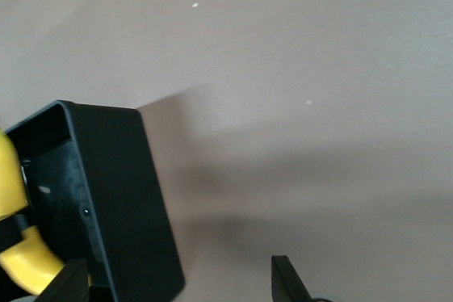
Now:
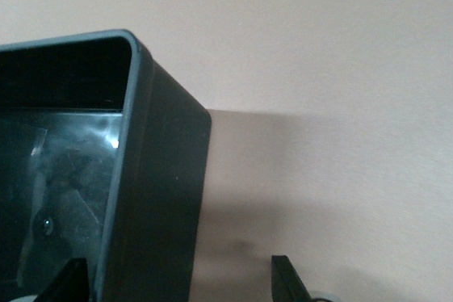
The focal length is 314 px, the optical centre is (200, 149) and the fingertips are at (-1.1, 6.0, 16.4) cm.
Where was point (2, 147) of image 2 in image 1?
[44, 178]
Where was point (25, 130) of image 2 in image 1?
[51, 162]
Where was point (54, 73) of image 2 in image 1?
[45, 128]
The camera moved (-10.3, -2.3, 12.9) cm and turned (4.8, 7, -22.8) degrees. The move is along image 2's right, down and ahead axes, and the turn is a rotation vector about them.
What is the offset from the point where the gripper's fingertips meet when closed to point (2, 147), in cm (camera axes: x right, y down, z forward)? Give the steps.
Match in image 1: (44, 178)
Lens distortion: small
Corrected for the turn = (44, 178) rotated by (-4.8, -7, 22.8) degrees = (-11, 131)
Parallax in y = 131 − 147 = -16 px
Pixels from centre = 131 − 149 = -18 px
Depth = (focal length × move down − pixels from centre × move ahead) / parallax = (314 × (-2.3) − (-18) × 12.9) / (-16) = (-722.2 − (-232.2)) / (-16) = -490 / (-16) = 30.6 cm
Right of the camera ≈ -19.5 cm
Down from the camera ≈ -0.2 cm
From the fingertips = (right, down, depth) − fingertips = (-19.5, -0.2, 30.6) − (-1.1, 6.0, 16.4) = (-18.4, -6.2, 14.2) cm
Between the fingers? no
